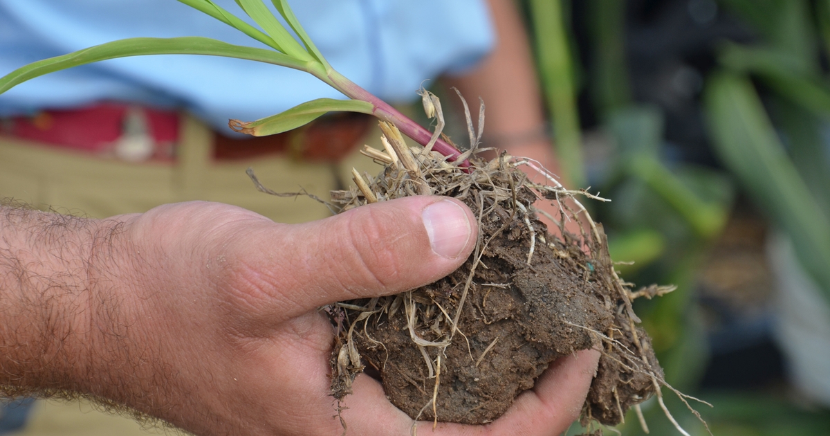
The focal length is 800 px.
> Can you estimate how wide the clump of soil actually is? A rough figure will do. Tell me briefly.
About 10cm across.
> please estimate depth for the clump of soil
A rough figure will do. Tell me briefly.
Roughly 24cm from the viewpoint.
> Guess how far the red plant stem near <394, 117> is from the lens. A rough figure will do. Tell me briefly.
Around 24cm.
> The red plant stem near <394, 117> — how long is it? A rough figure will do. Tell me briefly.
Somewhere around 5cm.
